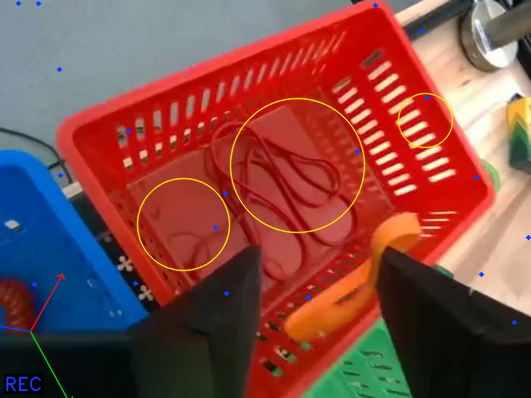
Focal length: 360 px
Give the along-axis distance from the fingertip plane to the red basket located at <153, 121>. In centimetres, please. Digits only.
3.5
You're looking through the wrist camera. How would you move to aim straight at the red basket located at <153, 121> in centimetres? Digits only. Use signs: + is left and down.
(5.9, -3.9)
